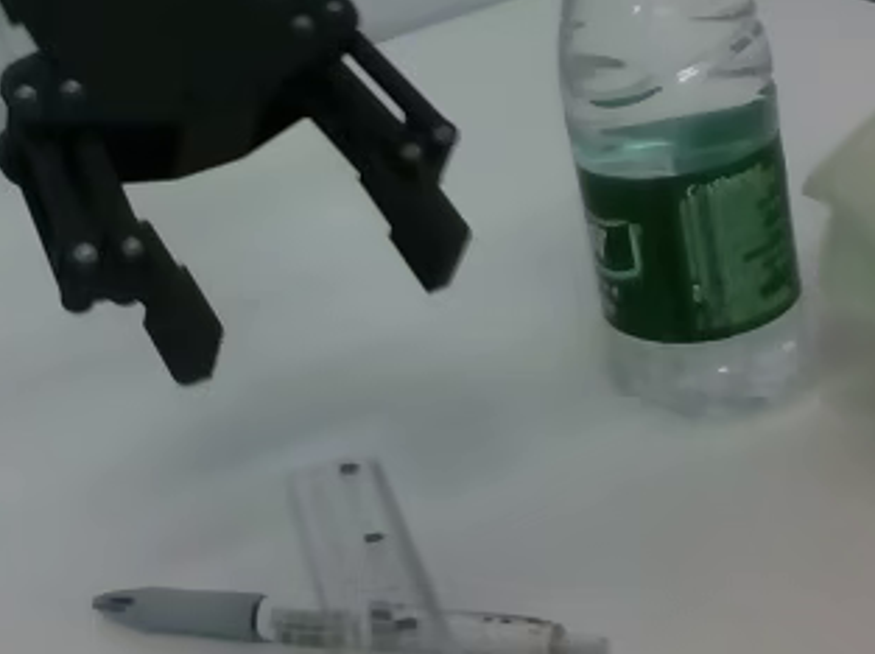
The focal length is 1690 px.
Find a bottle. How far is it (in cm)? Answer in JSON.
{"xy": [680, 160], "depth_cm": 47.8}
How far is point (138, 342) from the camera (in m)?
0.654
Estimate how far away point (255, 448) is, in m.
0.559
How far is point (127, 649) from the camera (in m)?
0.473
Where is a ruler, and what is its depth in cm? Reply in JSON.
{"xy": [389, 649], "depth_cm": 44.4}
